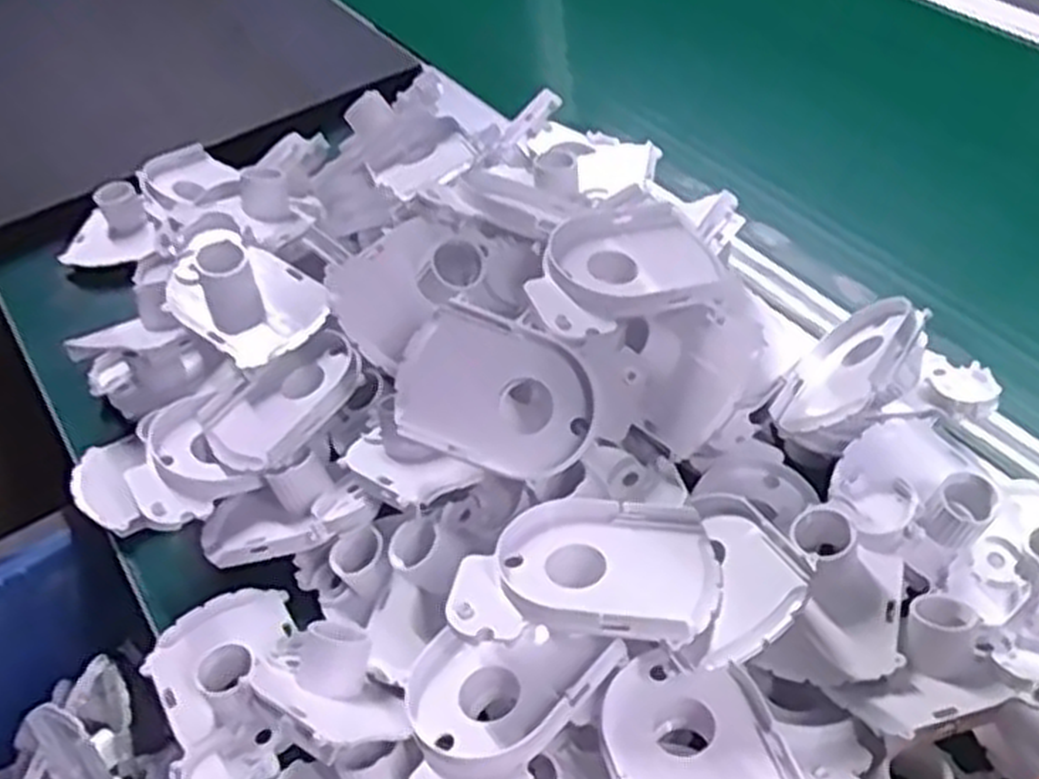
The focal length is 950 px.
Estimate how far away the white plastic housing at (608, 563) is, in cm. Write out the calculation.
Edge pixels: (495, 557), (720, 582)
Actual size: about 8.9 cm
Size in the image = sqrt((720 - 495)^2 + (582 - 557)^2) = 226 px
Distance = focal length * actual size / size in the image = 950 * 8.9 / 226 = 37.4 cm
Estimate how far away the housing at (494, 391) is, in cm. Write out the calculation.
Edge pixels: (403, 356), (595, 435)
Actual size: about 9.4 cm
Size in the image = sqrt((595 - 403)^2 + (435 - 356)^2) = 208 px
Distance = focal length * actual size / size in the image = 950 * 9.4 / 208 = 42.9 cm
